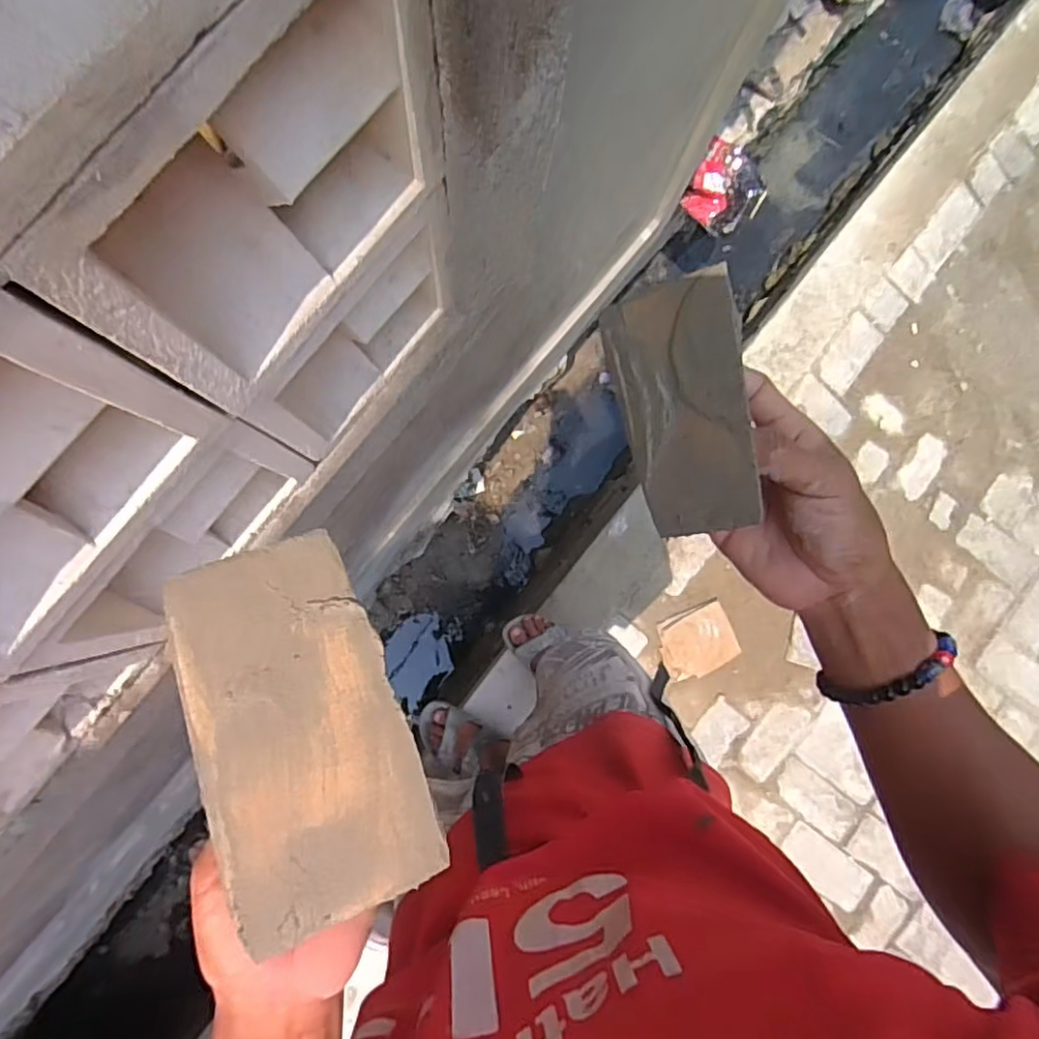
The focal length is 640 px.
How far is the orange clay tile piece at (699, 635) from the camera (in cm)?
147.1
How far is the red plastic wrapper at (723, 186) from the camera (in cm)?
129.2
